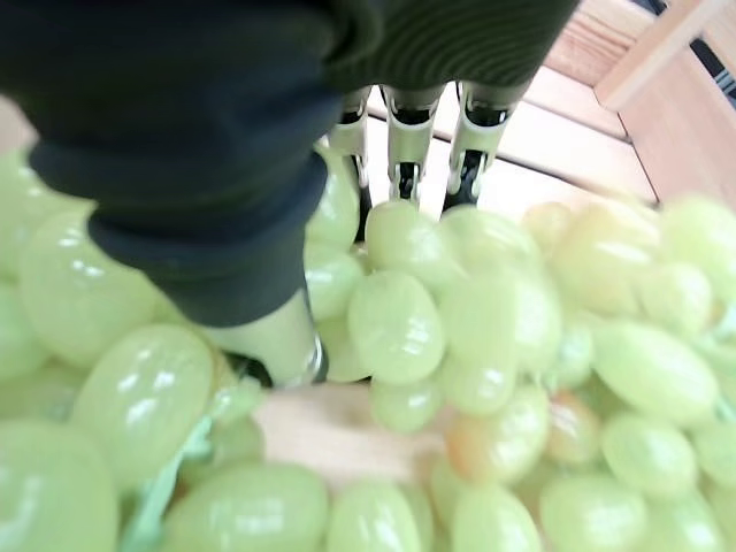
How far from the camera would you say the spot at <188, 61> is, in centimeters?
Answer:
Looks like 4.0 centimeters.
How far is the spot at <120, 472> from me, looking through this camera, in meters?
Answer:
I'd say 0.081 meters.
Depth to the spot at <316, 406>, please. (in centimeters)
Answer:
Around 15.2 centimeters.
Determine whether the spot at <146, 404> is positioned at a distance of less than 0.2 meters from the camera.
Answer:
yes
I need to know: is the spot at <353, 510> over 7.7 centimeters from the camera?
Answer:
yes
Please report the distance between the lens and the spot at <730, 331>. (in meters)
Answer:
Close to 0.120 meters.
